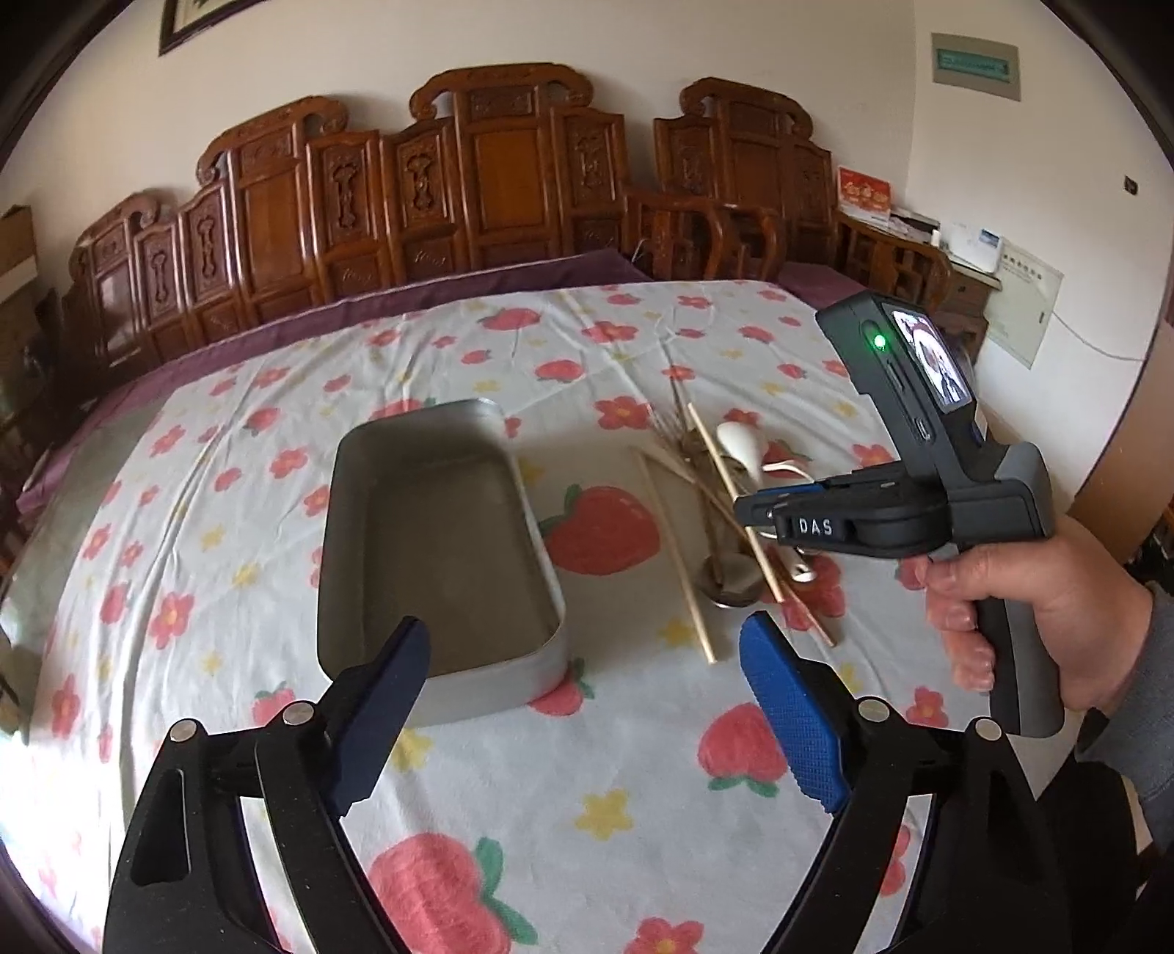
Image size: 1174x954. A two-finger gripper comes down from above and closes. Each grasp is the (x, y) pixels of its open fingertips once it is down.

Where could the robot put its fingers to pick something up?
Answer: [[525, 611], [594, 630]]

